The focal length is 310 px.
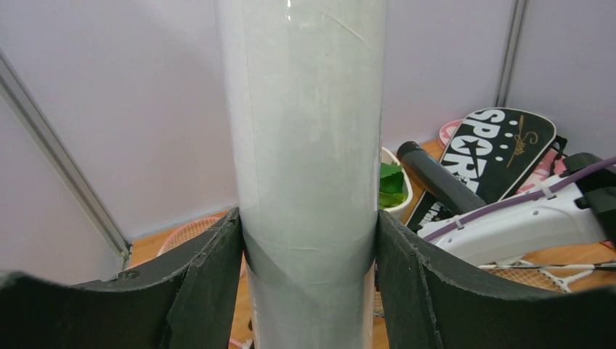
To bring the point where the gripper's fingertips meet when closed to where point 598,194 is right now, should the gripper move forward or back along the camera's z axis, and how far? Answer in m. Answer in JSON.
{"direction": "forward", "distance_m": 0.136}

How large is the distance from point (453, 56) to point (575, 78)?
12.01 inches

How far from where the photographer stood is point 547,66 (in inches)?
33.83

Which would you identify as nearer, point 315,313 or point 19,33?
point 315,313

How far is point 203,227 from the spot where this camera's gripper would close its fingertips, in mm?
683

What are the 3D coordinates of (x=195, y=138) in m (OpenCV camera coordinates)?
(-0.282, -0.093, 0.743)

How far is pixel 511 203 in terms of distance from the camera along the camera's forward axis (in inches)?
13.56

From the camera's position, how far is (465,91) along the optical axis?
3.157 feet

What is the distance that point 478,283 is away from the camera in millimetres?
67

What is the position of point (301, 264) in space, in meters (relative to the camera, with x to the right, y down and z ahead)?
(-0.005, 0.033, 0.118)

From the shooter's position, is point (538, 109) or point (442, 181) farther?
point (538, 109)

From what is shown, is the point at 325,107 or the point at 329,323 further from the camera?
the point at 329,323

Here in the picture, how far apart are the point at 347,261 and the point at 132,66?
2.234ft

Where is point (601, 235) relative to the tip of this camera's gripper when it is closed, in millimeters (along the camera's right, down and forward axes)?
(272, 37, 143)

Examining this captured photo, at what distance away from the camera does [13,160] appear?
0.524m

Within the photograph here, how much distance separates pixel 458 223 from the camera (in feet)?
1.226

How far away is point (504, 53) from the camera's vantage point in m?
0.940

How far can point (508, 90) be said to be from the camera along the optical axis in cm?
99.2

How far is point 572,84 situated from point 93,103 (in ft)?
3.767

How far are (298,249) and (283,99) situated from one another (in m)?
0.054

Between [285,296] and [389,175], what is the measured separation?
582 mm

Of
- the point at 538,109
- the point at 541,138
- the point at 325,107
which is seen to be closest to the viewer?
the point at 325,107

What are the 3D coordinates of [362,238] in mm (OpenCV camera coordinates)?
(19, 24, 123)

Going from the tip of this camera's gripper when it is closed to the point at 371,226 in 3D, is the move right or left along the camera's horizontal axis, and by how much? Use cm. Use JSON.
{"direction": "right", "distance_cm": 2.5}

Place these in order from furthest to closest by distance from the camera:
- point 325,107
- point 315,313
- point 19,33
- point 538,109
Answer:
point 538,109, point 19,33, point 315,313, point 325,107

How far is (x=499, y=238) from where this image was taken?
1.107 feet

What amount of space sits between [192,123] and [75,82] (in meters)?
0.227
